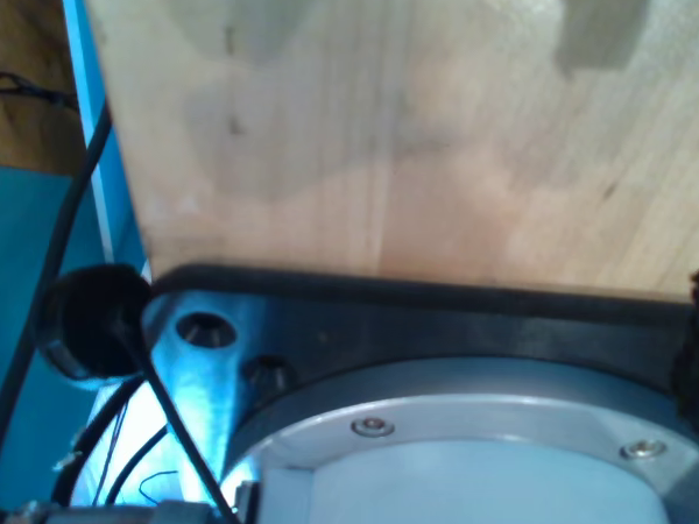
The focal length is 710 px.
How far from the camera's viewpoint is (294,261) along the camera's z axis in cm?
13.1

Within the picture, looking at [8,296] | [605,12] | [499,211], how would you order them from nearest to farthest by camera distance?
[605,12] < [499,211] < [8,296]

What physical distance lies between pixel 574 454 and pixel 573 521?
0.048 feet

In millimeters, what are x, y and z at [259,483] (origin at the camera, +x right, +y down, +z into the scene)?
(-19, 47, 151)

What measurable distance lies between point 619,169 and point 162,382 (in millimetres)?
98

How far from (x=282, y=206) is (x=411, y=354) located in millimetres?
39

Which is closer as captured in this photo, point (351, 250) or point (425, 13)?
point (425, 13)

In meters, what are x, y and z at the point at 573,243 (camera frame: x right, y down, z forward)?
(0.039, -0.003, 0.124)

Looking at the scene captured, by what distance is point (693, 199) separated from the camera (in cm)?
11.6

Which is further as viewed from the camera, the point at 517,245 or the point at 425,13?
the point at 517,245

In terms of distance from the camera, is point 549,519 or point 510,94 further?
point 549,519

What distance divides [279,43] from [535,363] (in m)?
0.07

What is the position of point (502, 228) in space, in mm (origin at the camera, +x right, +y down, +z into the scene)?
(26, -6, 122)

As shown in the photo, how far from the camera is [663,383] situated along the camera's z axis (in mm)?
140

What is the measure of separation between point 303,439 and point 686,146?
89mm

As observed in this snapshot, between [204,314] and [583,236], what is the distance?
70 mm

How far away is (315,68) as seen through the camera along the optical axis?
0.334ft

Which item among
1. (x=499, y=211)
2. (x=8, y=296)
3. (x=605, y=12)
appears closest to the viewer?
(x=605, y=12)

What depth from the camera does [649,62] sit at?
9.9 cm

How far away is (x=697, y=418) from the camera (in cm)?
12.7

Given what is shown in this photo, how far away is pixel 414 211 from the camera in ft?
0.40

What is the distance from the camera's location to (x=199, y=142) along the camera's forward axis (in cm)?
11.2

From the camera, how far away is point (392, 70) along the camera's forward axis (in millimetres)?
102
